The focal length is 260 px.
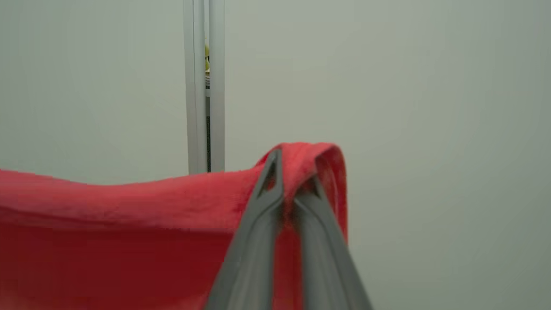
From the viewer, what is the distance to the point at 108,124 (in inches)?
22.37

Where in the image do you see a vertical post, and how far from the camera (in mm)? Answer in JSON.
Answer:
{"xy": [217, 62], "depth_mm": 534}

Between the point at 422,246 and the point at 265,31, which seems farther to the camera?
the point at 422,246

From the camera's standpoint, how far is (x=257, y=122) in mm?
553

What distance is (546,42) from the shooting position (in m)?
0.472

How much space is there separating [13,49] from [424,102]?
2.845 feet

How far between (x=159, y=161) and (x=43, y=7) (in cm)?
38.7

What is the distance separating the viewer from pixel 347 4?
1.607 feet

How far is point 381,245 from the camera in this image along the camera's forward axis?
0.593m

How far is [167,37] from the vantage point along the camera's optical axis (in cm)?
52.4

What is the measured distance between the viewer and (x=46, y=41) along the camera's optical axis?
0.538m

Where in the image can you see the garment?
(84, 233)

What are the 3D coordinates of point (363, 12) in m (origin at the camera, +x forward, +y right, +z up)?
(0.491, 0.172, 0.281)

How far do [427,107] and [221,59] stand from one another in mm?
436

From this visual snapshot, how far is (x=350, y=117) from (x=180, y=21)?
0.390 metres

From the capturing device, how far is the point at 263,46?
519 mm

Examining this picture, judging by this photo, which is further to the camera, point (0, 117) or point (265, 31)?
point (0, 117)

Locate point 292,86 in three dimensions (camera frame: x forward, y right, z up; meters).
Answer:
(0.531, 0.036, 0.142)
